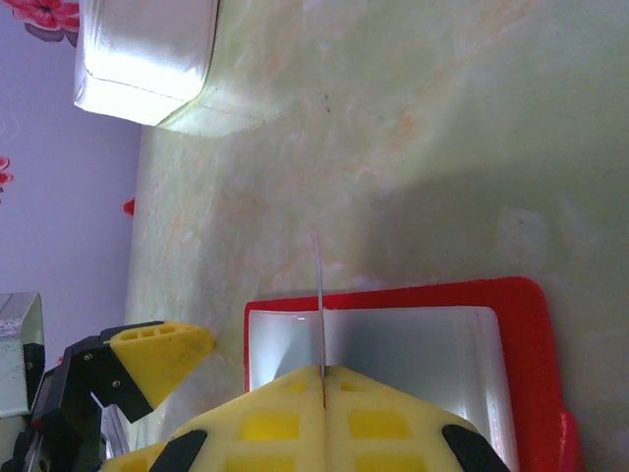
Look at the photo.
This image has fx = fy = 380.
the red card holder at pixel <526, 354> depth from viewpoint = 9 cm.
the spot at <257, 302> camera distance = 20 cm.
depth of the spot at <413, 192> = 13 cm.
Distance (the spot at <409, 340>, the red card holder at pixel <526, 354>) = 3 cm.
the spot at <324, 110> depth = 17 cm.
